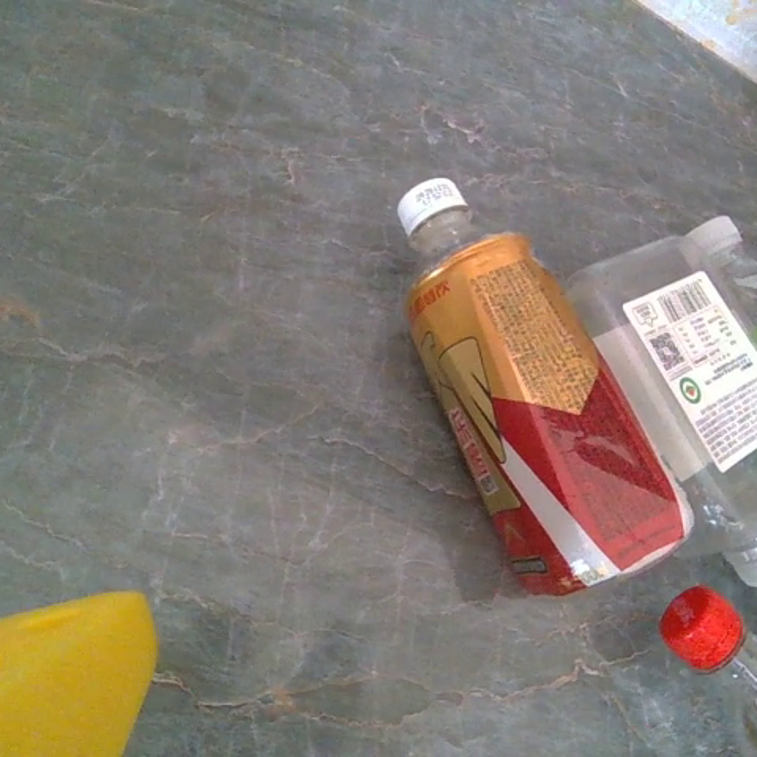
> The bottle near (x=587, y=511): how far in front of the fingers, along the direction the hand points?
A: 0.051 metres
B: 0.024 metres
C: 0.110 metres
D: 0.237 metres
C
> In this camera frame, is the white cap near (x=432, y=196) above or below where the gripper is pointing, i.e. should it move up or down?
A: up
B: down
A
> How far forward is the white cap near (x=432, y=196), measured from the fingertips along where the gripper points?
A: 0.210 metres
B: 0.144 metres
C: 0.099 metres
A
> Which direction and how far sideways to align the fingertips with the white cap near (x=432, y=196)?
Left by 0.011 metres
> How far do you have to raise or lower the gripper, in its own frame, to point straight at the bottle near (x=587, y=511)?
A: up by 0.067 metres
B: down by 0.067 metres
B
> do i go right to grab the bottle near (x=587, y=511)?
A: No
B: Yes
B
